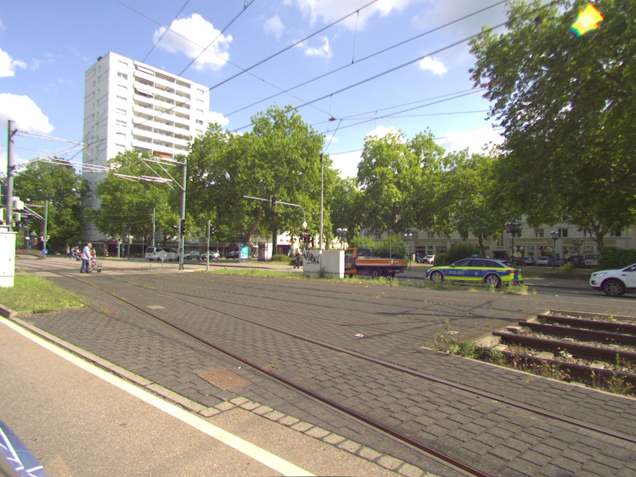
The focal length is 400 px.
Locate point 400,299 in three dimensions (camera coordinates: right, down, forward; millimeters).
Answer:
(2551, 1832, 12279)

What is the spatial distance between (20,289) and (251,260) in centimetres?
4261

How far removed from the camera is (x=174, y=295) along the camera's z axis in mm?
12537

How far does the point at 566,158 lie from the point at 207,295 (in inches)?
916

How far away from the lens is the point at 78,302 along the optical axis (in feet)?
32.4

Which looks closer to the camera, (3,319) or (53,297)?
(3,319)

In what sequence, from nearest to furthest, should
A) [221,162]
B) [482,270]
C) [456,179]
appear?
[482,270], [221,162], [456,179]

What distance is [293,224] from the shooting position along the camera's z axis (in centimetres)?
5051

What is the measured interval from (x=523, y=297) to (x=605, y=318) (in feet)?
12.7

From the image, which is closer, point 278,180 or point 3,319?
point 3,319

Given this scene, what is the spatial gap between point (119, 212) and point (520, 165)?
6959 centimetres

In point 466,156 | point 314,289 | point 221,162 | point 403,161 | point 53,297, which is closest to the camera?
point 53,297

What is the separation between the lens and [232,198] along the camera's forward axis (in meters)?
49.7

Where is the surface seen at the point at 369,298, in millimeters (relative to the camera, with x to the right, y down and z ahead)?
(1611, 1828, 12514)

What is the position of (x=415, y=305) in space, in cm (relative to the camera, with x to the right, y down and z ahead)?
(264, 177, 1071)

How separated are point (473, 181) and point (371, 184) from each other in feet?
68.8

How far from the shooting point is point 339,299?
39.8ft

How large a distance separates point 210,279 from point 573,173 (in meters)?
22.0

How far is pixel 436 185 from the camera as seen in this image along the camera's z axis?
61861 mm

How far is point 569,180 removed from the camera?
2450 cm

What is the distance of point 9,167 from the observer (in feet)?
64.5

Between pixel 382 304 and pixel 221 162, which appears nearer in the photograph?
pixel 382 304

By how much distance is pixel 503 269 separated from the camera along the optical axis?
764 inches
